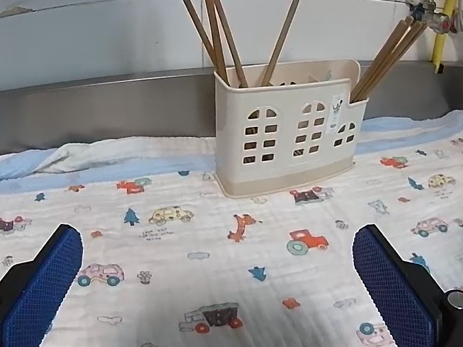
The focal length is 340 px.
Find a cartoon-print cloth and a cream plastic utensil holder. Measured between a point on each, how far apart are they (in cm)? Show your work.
Cartoon-print cloth: pixel (218, 338), depth ≈ 24.3 cm
Cream plastic utensil holder: pixel (288, 135), depth ≈ 37.6 cm
Offset across the image ≈ 18.5 cm
Depth offset = 37.6 − 24.3 = 13.3 cm
Total distance = √(offset across the image² + depth offset²) = √(18.5² + 13.3²) = 22.8 cm
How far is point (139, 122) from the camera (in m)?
0.47
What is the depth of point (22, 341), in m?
0.06
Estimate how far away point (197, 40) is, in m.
0.46
